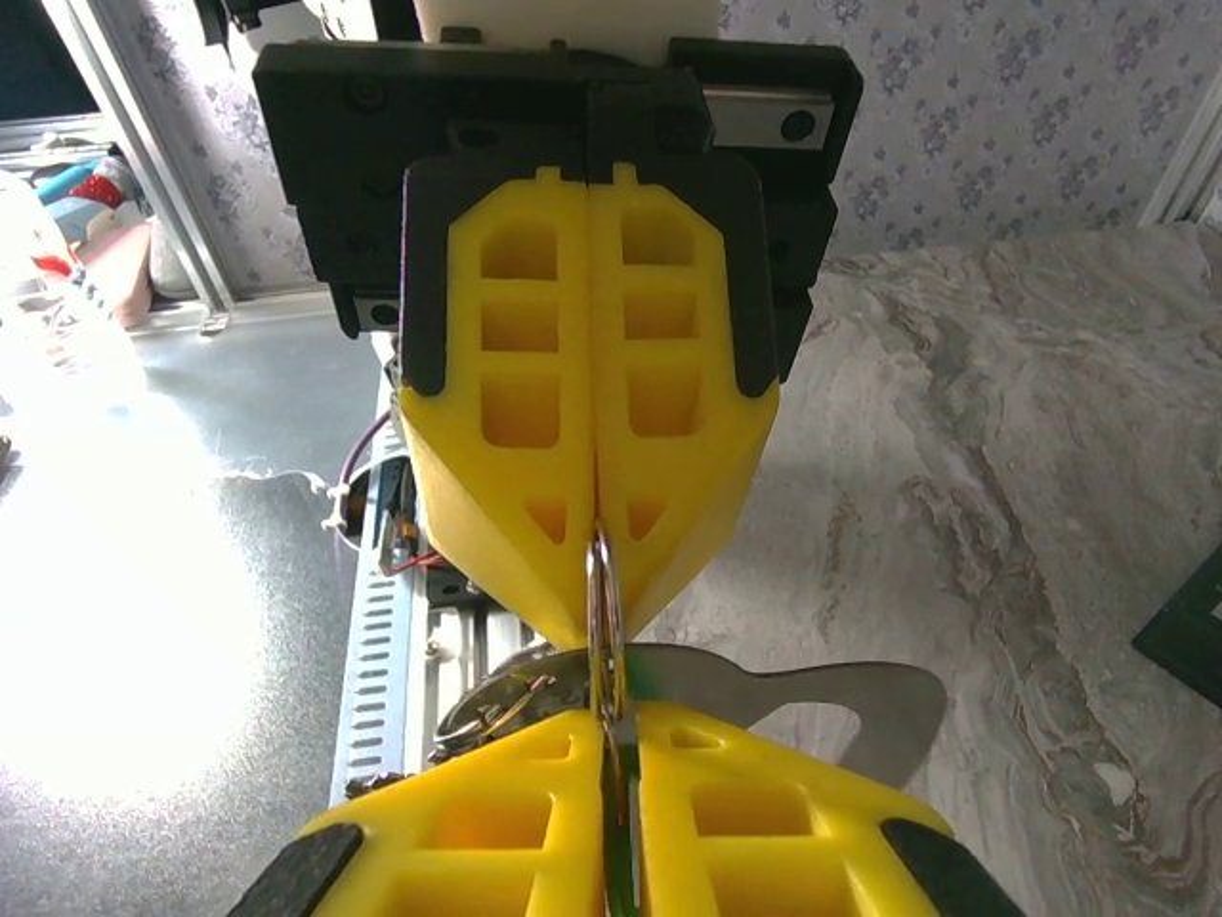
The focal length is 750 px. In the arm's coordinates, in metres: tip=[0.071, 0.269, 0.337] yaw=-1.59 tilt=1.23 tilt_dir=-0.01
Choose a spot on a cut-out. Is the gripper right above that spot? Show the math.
Cut-out: at (520, 402)
Going straight down, the gripper lands at: (622, 741)
Offset right in the image: about -0.013 m
Offset up in the image: about 0.034 m
Image right, in the arm's axes = (cos(yaw), sin(yaw)) = (cos(-1.59), sin(-1.59)) = (-0.019, -1.000)
Image up, in the arm's axes = (-sin(yaw), cos(yaw)) = (1.000, -0.019)
Move = offset right * image right + offset up * image up = -0.013 * (-0.019, -1.000) + 0.034 * (1.000, -0.019) = (0.034, 0.012) m
New position = tip + move = (0.071, 0.269) + (0.034, 0.012) = (0.105, 0.281) m
Length of the move = sqrt(0.034^2 + 0.012^2) = 0.036 m
Lined up (within 0.02 m)? 0.036 >= 0.02, so no
